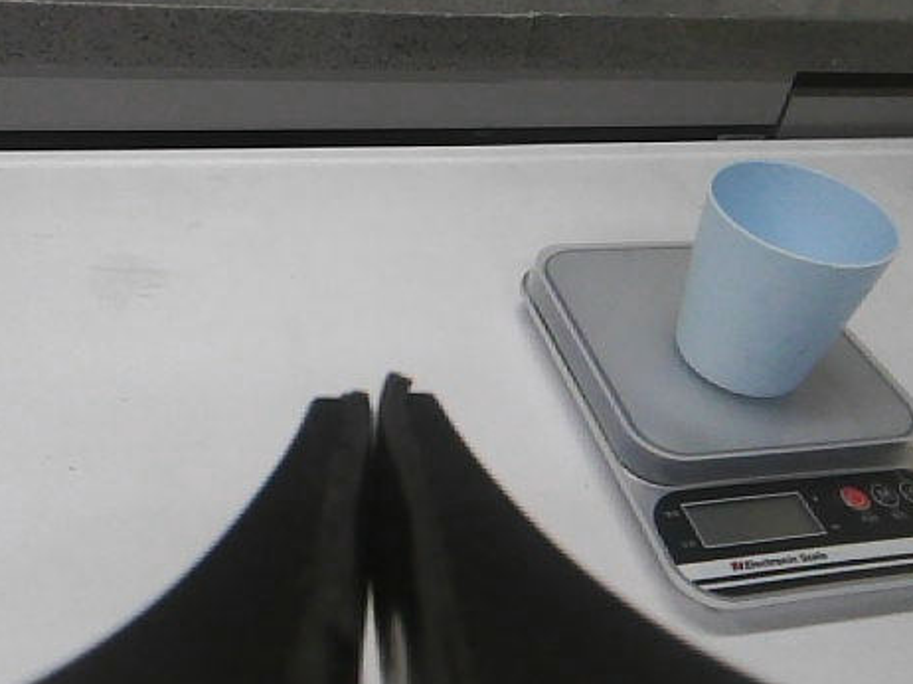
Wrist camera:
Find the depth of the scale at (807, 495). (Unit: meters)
0.406 meters.

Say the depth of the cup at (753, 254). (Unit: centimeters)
About 38.3 centimeters from the camera.

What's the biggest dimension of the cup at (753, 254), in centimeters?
My estimate is 10.2 centimeters.

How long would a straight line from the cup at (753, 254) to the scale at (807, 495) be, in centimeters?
Straight line: 10.8 centimeters.

